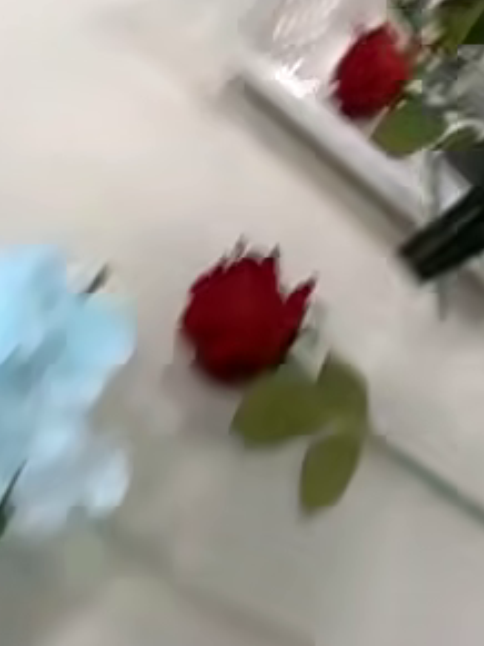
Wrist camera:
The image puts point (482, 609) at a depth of 505 mm.
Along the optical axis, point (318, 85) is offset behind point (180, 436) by 302 mm.
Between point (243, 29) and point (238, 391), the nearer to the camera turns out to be point (238, 391).
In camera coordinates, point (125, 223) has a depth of 574 mm.
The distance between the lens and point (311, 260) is 633 mm.
